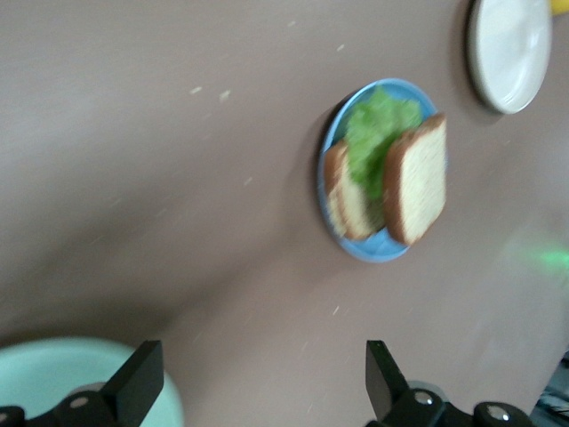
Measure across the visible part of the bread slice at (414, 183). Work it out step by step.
Actual size ≈ 11.0 cm
Opposite edges: (414, 130), (414, 242)
Size in pixels = 242 − 130 = 112 px
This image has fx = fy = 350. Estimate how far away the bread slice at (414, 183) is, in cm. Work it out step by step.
Depth = focal length × actual size / size in pixels = 350 × 11.0 / 112 = 34.4 cm
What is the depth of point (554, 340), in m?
0.815
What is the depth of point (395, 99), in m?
0.357
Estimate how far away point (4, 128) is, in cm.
22.2
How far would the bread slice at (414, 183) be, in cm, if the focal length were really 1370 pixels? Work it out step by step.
Depth = focal length × actual size / size in pixels = 1370 × 11.0 / 112 = 134.6 cm
